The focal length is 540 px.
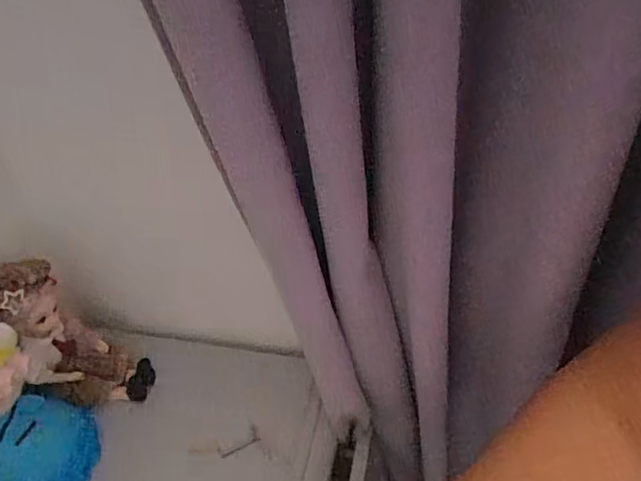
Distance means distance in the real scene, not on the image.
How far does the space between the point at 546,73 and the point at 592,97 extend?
3.2 centimetres

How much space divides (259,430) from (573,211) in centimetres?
41.5

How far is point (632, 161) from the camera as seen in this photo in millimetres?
340

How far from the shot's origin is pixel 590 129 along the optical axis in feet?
1.075

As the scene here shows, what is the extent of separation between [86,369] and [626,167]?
0.601m

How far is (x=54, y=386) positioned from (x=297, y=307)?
325mm

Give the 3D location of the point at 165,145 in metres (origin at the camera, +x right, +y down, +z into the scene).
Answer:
(-0.175, -0.107, 0.602)

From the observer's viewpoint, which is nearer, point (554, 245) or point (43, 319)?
point (554, 245)

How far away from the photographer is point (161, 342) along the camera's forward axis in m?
0.705

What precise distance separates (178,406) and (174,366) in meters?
0.053

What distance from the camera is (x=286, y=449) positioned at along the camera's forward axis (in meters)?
0.596

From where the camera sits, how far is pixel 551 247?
387 millimetres

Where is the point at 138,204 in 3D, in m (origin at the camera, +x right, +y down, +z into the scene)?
(-0.241, -0.048, 0.702)

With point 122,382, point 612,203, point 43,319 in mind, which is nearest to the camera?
point 612,203

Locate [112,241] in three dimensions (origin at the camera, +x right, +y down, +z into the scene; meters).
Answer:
(-0.297, 0.002, 0.758)

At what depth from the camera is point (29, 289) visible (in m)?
0.575

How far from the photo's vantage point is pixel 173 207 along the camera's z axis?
2.312 feet

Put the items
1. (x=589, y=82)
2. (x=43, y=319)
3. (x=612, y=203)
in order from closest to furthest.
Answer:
(x=589, y=82)
(x=612, y=203)
(x=43, y=319)

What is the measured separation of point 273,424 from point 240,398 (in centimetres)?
5.5

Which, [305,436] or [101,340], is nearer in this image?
[305,436]

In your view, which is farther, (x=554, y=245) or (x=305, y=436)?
(x=305, y=436)

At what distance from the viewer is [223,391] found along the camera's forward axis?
65.4cm

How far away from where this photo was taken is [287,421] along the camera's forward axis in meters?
0.615
